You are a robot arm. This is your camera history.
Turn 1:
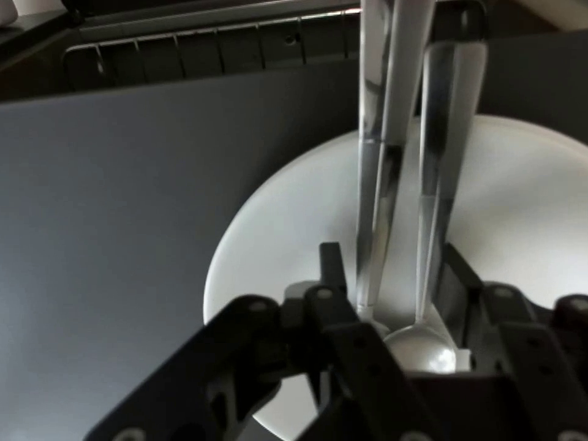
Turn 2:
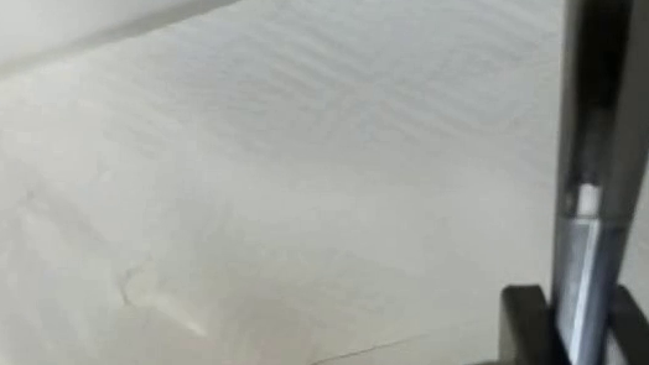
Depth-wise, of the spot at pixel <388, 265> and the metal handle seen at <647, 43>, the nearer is the metal handle seen at <647, 43>.
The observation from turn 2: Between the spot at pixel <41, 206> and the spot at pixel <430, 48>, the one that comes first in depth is the spot at pixel <430, 48>.
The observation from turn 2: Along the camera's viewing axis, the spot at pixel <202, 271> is 37 centimeters out.
